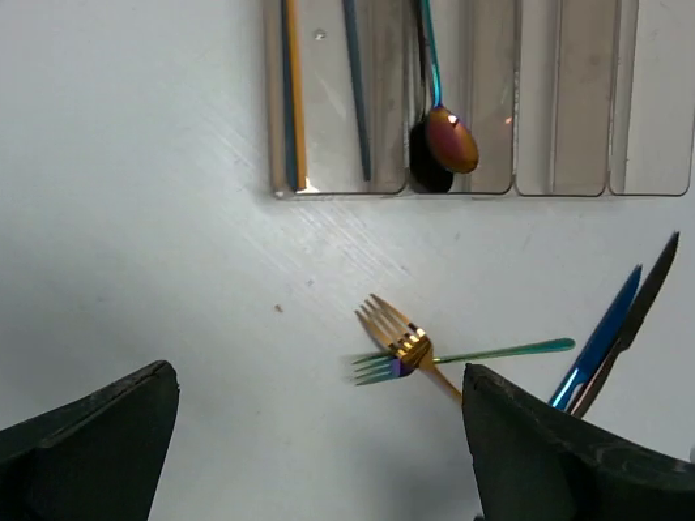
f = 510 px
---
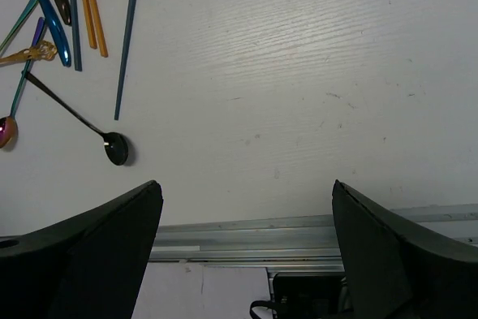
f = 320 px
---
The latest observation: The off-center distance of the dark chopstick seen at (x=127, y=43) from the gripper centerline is 0.168 m left.
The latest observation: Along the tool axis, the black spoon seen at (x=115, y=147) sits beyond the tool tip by 0.188 m.
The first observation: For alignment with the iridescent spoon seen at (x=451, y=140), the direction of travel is right.
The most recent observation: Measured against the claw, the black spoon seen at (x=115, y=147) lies left.
